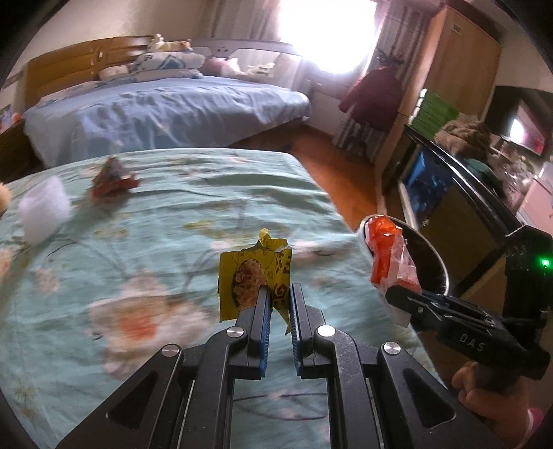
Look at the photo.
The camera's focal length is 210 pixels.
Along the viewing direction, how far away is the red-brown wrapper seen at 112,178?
20.3 centimeters

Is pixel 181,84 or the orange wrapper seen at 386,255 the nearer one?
the orange wrapper seen at 386,255

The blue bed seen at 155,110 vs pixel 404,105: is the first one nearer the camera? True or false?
true

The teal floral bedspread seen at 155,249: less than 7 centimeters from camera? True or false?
false

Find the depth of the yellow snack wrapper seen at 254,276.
12.0 centimeters

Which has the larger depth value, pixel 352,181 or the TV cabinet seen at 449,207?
pixel 352,181

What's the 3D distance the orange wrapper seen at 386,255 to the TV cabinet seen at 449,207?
52.7 centimeters

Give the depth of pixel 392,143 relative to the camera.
155.7 centimeters

